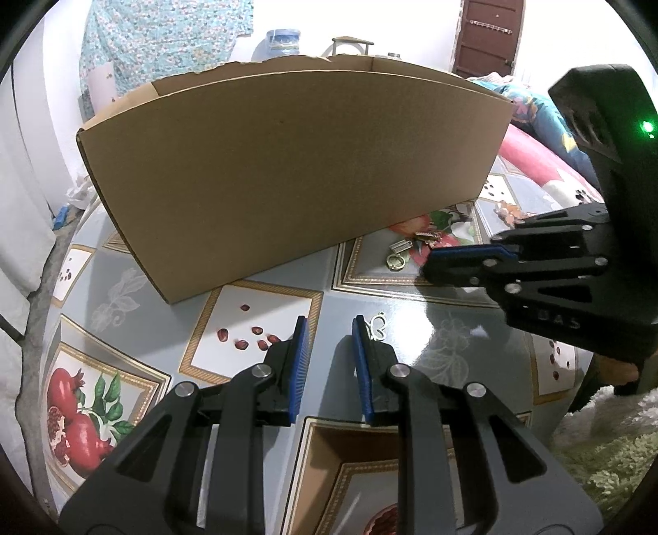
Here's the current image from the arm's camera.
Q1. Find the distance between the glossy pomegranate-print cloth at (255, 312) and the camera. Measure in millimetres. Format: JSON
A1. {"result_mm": 138}

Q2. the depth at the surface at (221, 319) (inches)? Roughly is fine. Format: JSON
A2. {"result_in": 5}

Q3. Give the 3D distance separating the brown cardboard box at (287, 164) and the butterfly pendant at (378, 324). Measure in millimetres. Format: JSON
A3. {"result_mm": 97}

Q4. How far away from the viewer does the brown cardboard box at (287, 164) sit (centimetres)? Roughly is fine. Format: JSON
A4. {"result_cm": 11}

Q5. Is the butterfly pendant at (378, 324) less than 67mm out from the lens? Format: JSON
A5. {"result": false}

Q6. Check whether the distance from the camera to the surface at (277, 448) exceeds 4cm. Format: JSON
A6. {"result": true}

